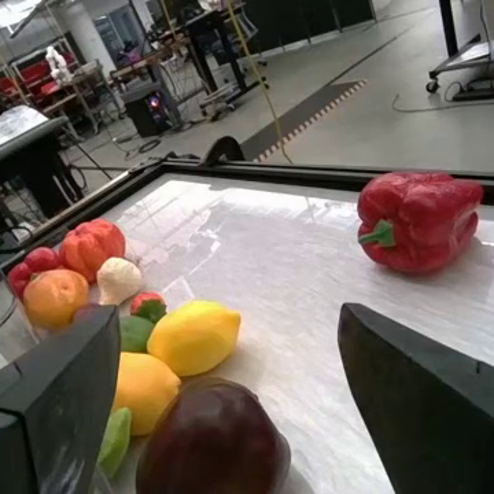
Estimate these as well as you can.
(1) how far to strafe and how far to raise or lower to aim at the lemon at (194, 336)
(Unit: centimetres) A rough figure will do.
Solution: 1 to the left, 11 down
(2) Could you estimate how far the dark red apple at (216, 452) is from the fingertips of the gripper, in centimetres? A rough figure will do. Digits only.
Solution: 11
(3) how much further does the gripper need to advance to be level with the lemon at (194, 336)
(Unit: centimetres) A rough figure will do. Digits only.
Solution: 18
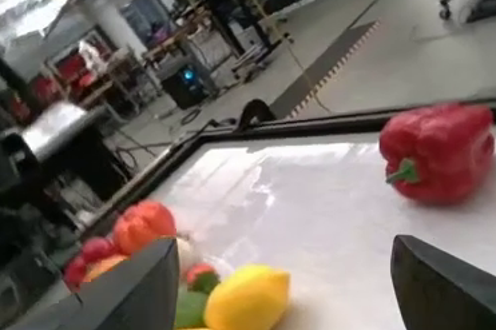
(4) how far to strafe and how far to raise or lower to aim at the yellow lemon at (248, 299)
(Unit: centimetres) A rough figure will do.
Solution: 1 to the left, 13 down
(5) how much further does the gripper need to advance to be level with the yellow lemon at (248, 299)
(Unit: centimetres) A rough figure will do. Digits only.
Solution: 17
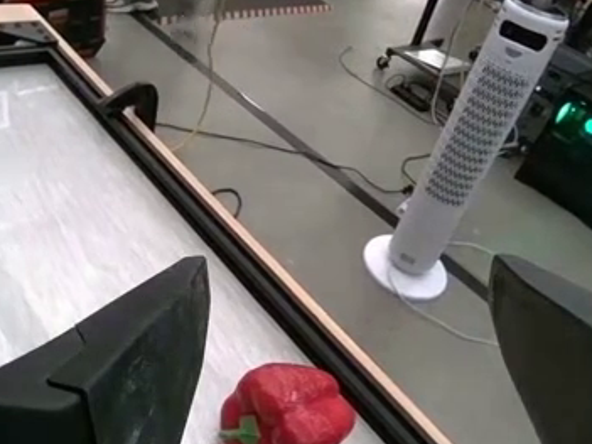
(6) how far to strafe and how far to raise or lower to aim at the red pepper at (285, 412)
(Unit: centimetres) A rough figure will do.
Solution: 2 to the left, 19 down
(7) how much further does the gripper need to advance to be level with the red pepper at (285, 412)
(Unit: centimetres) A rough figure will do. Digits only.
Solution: 17
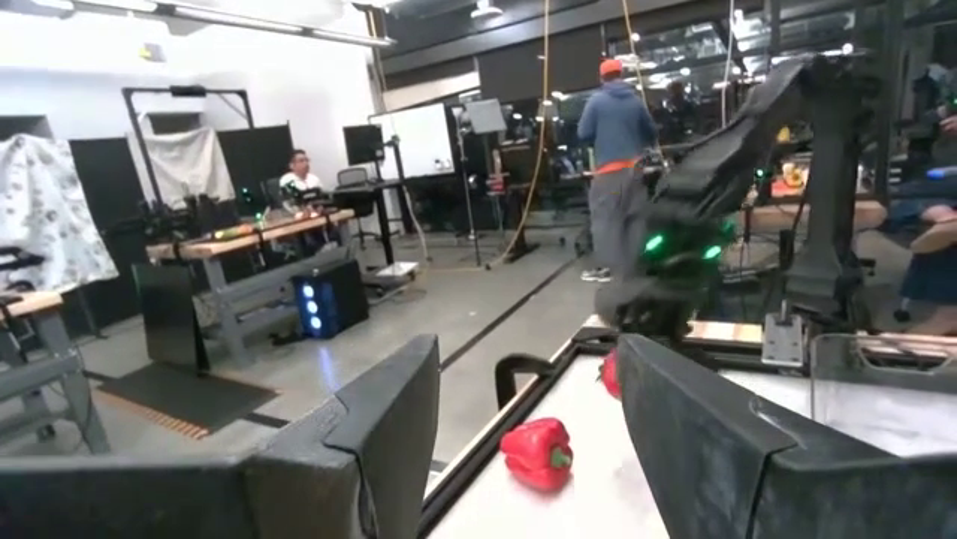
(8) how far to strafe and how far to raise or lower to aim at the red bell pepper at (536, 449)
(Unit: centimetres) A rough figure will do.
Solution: 5 to the right, 30 down
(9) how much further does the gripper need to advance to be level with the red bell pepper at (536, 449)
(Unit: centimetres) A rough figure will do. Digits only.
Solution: 33
